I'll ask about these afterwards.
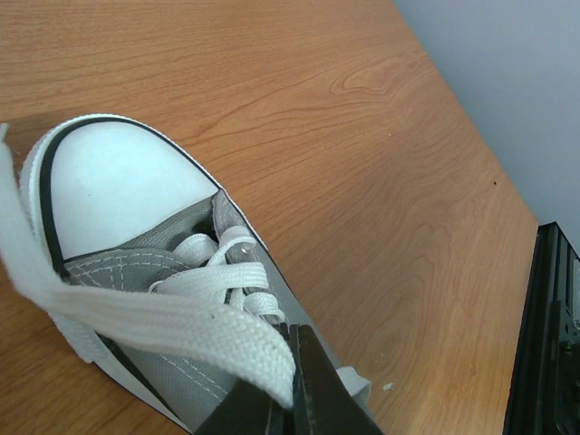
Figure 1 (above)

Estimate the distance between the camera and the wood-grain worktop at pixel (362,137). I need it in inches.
~13.2 inches
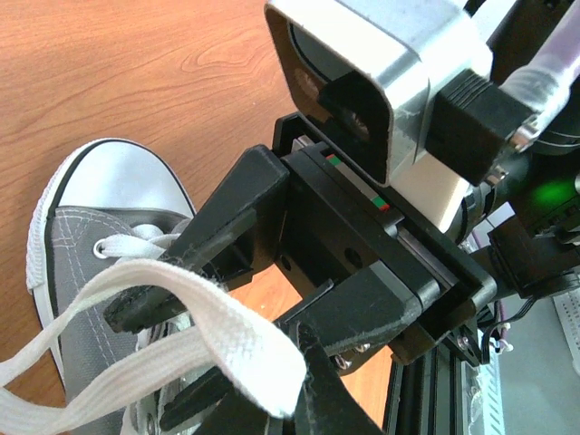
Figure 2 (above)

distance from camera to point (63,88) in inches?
~9.4 inches
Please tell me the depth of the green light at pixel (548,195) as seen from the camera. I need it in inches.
~7.1 inches
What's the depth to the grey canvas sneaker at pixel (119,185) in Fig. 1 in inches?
~5.1 inches
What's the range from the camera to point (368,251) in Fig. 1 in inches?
~10.7 inches
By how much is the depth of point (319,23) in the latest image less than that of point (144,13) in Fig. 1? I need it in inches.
6.1 inches
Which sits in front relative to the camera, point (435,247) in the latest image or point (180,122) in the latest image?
point (435,247) in the latest image
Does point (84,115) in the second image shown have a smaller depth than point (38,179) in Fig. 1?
no
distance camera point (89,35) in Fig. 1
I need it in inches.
~7.7 inches
